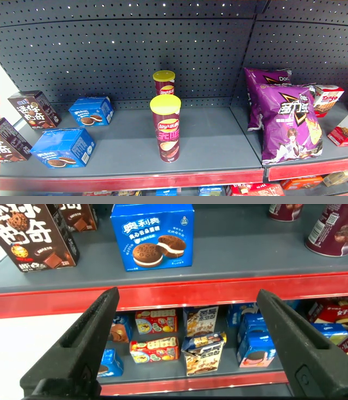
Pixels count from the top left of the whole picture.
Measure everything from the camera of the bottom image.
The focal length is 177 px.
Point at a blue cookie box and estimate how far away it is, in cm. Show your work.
Pixel: (153, 237)
Edges: (116, 237), (193, 237)
Apparent size = 193 - 116 = 77 px
Actual size: about 10.8 cm
Distance from the camera = focal length * actual size / apparent size = 177 * 10.8 / 77 = 24.8 cm
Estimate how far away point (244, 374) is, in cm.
57.5
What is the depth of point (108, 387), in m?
0.57
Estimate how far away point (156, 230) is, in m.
0.24
